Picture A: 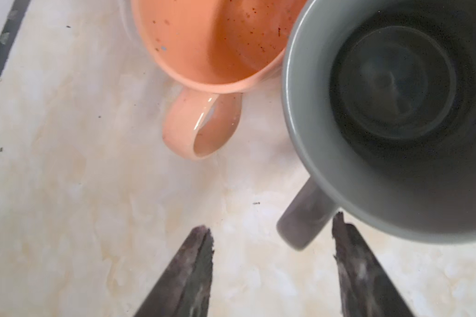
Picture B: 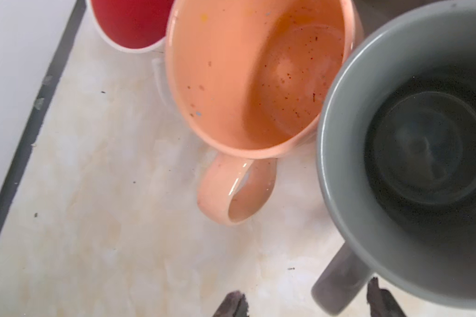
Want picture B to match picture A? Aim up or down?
down
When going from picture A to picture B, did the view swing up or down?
up
